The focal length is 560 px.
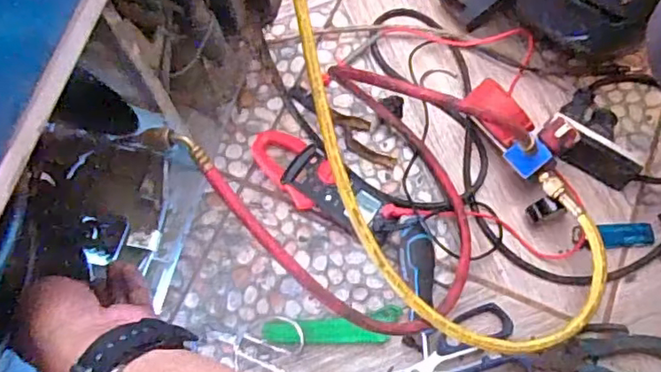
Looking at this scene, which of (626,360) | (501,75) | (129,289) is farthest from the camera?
(501,75)

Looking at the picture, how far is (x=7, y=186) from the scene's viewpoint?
241 mm

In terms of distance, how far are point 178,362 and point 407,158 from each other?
38.4 cm

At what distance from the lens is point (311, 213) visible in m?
0.608

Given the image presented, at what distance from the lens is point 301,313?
57.6 centimetres

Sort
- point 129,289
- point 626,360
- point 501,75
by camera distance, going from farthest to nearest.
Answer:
point 501,75
point 626,360
point 129,289

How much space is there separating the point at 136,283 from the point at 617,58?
1.875 feet

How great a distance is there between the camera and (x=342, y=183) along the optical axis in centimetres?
48.2

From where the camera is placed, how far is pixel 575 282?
22.48 inches

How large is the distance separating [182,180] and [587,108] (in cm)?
44.6

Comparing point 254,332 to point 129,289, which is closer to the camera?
point 129,289

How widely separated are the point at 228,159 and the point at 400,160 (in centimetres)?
19.3

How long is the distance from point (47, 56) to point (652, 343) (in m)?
0.564

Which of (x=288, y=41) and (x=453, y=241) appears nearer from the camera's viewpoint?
(x=453, y=241)

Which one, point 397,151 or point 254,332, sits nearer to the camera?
point 254,332

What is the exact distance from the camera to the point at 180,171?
509 mm

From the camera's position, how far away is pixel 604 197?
601 mm

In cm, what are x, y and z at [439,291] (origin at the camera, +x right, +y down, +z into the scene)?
(11.1, 10.9, 57.9)

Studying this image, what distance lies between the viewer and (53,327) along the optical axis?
12.49 inches

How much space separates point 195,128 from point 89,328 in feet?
0.794

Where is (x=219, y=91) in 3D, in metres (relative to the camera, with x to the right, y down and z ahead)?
(-0.107, -0.091, 0.545)

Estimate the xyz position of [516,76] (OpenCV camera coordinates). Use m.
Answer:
(0.215, -0.127, 0.654)

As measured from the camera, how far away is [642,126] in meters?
0.631
